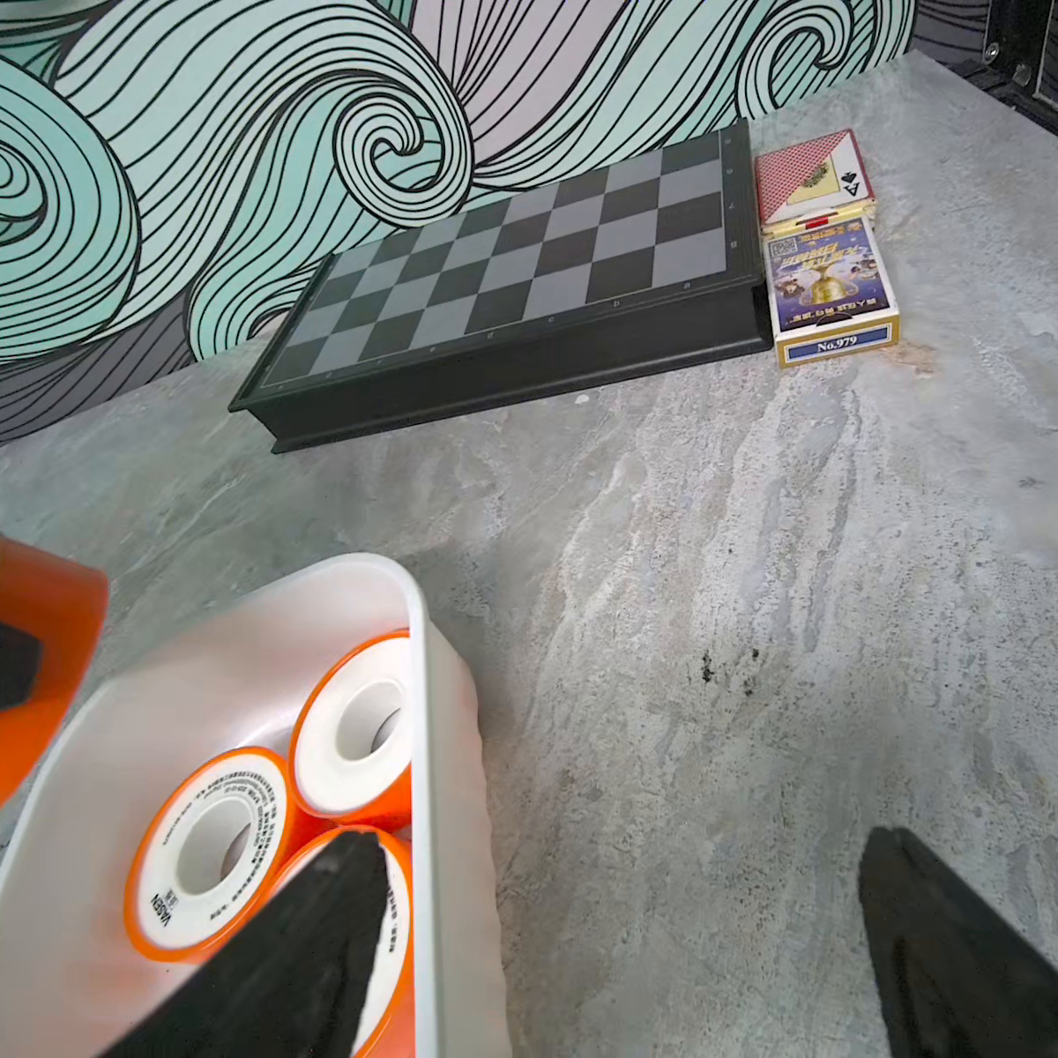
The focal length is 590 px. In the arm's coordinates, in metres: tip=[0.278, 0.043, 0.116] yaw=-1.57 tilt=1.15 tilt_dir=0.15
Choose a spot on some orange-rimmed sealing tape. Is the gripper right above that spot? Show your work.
Orange-rimmed sealing tape: at (230, 828)
Spot straight below the gripper: (730, 939)
Offset right in the picture ≈ -0.187 m
Offset up in the picture ≈ 0.035 m
Picture right, in the arm's axes = (cos(yaw), sin(yaw)) = (cos(-1.57), sin(-1.57)) = (0.001, -1.000)
Picture up, in the arm's axes = (-sin(yaw), cos(yaw)) = (1.000, 0.001)
Move = offset right × picture right + offset up × picture up = -0.187 × (0.001, -1.000) + 0.035 × (1.000, 0.001) = (0.035, 0.187) m
New position = tip + move = (0.278, 0.043) + (0.035, 0.187) = (0.313, 0.230) m
Distance to move = √(0.035² + 0.187²) = 0.190 m
Lined up (within 0.02 m)? 0.190 ≥ 0.02, so no
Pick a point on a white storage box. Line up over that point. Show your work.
White storage box: at (54, 986)
Spot straight below the gripper: (730, 939)
Offset right in the picture ≈ -0.214 m
Offset up in the picture ≈ -0.013 m
Picture right, in the arm's axes = (cos(yaw), sin(yaw)) = (cos(-1.57), sin(-1.57)) = (0.001, -1.000)
Picture up, in the arm's axes = (-sin(yaw), cos(yaw)) = (1.000, 0.001)
Move = offset right × picture right + offset up × picture up = -0.214 × (0.001, -1.000) + (-0.013) × (1.000, 0.001) = (-0.013, 0.214) m
New position = tip + move = (0.278, 0.043) + (-0.013, 0.214) = (0.265, 0.257) m
Distance to move = √((-0.013)² + 0.214²) = 0.214 m
Lined up already (within 0.02 m)? 0.214 ≥ 0.02, so no
